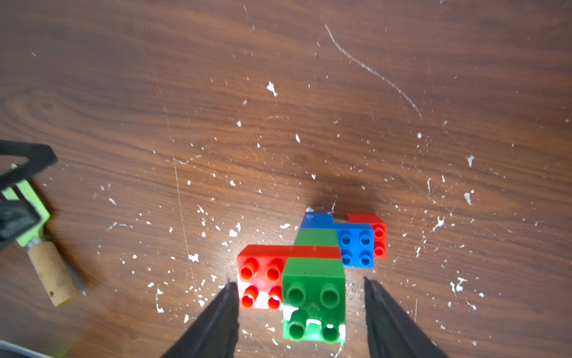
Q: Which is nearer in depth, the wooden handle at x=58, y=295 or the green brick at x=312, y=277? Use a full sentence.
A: Of the green brick at x=312, y=277 and the wooden handle at x=58, y=295, the one nearer the lens is the green brick.
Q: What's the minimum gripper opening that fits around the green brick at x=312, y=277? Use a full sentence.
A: The physical width of the green brick at x=312, y=277 comes out to 1.1 in.
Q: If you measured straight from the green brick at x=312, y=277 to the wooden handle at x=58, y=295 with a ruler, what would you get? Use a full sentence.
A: The distance separating the green brick at x=312, y=277 and the wooden handle at x=58, y=295 is roughly 13.7 in.
